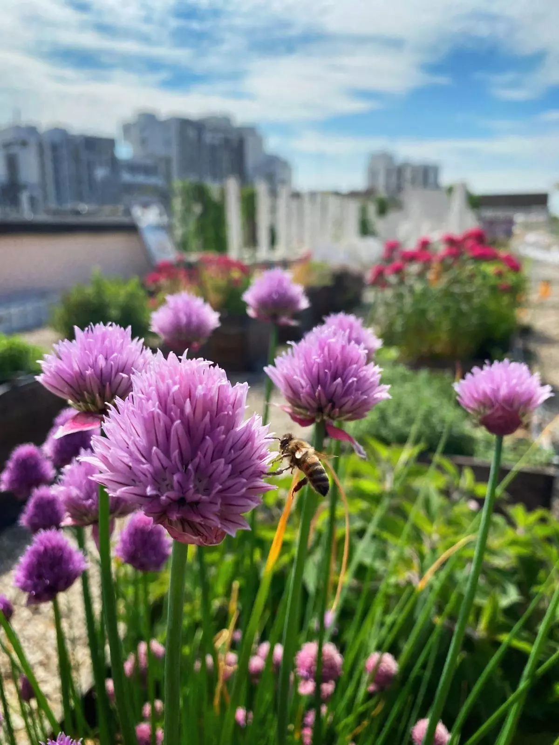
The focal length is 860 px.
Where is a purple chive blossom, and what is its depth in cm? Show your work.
Pixel: (185, 450)
Opposite edges: (145, 371), (233, 535)
Span in pixels = sqrt((233 - 145)^2 + (535 - 371)^2) = 186 px
Actual span ≈ 4.1 cm
Depth = focal length * actual span / span in pixels = 860 * 4.1 / 186 = 19.0 cm
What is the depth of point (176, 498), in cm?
18.8
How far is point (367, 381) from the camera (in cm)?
21.6
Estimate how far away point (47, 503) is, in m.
0.234
